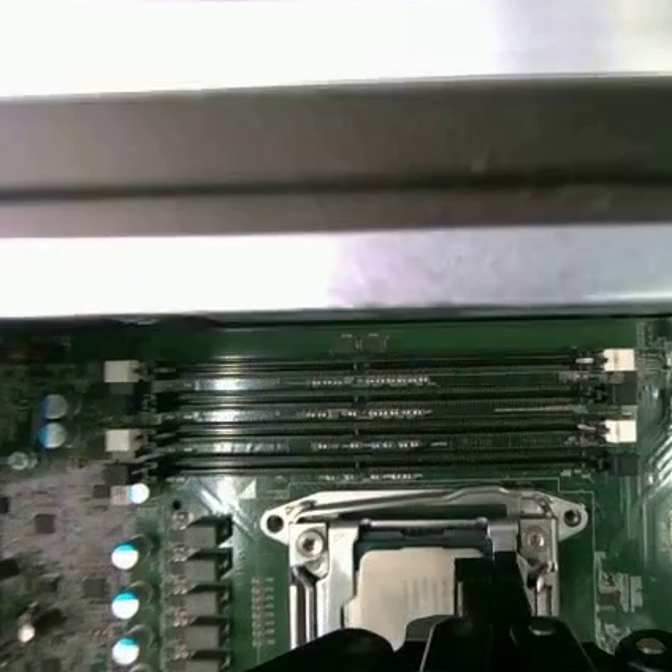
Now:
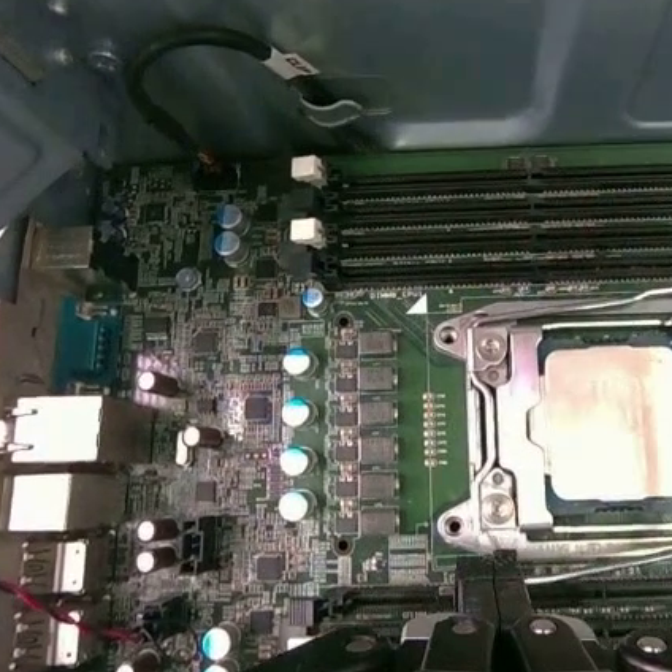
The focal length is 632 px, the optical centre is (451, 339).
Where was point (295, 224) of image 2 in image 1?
[111, 434]
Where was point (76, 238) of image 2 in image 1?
out of view
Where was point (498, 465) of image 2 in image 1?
hidden
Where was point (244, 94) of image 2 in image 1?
hidden
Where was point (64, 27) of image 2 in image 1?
out of view
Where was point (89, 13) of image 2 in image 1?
out of view
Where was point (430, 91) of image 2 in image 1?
hidden
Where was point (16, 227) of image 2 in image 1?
out of view
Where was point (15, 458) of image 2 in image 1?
out of view
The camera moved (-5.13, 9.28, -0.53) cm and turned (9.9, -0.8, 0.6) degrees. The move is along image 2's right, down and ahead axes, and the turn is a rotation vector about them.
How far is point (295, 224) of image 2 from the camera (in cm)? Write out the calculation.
Match in image 1: (111, 434)
Lens distortion: small
Corrected for the turn = (111, 434) rotated by (-9.9, 0.8, -0.6) degrees = (110, 552)
Disparity in y = 552 - 224 = 328 px
Pixels from centre = 552 - 339 = 213 px
Depth = (focal length · move down - pixels from centre · move ahead) / disparity = (632 · 9.28 - 213 · (-0.53)) / 328 = (5864.96 - (-112.89)) / 328 = 5977.85 / 328 = 18.2 cm
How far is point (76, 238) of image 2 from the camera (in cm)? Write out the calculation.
Match in image 1: out of view, so can't triangulate
Estimated depth ≈ 17.4 cm
